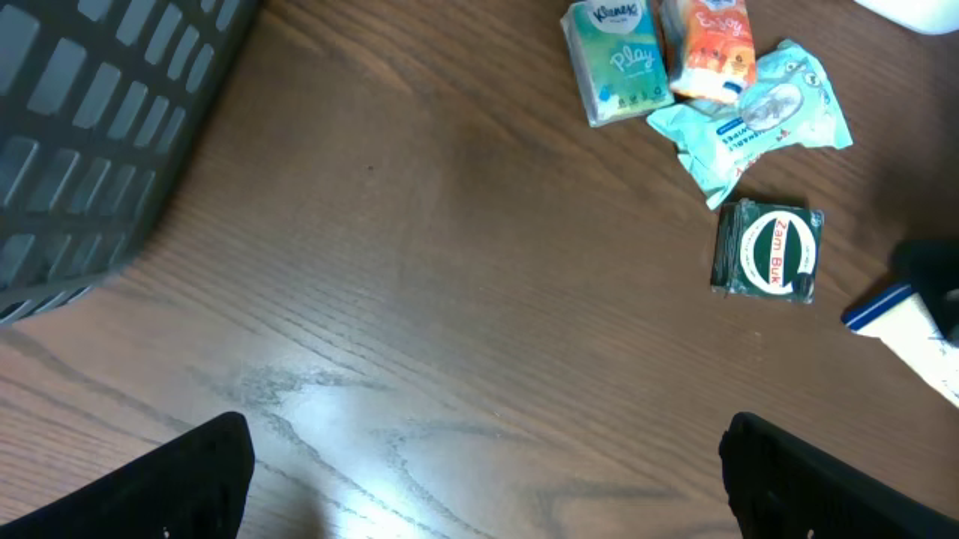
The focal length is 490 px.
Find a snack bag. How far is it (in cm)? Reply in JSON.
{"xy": [708, 30], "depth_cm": 28.8}
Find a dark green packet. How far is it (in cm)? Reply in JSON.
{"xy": [767, 237], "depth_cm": 32.2}
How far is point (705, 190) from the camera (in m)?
0.32
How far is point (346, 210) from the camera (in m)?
0.31
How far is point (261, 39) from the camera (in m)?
0.30
